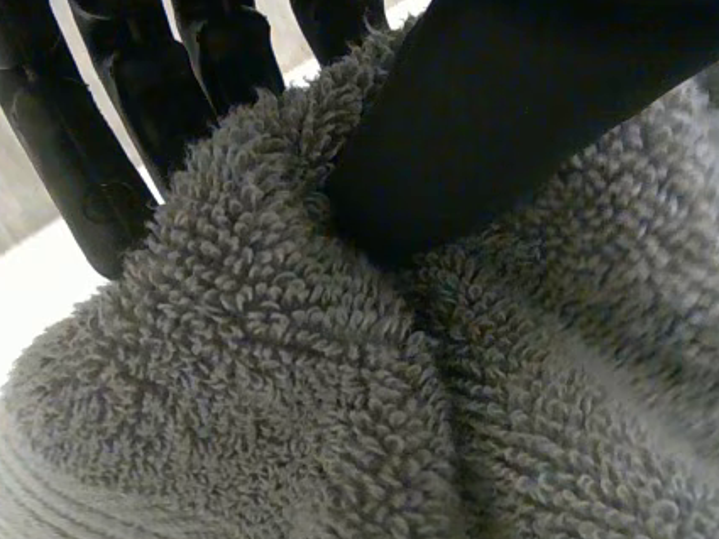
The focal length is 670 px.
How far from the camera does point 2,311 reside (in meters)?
0.478

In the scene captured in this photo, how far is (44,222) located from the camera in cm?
59.2

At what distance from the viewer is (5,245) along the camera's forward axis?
1.872 ft

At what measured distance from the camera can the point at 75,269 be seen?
1.643ft
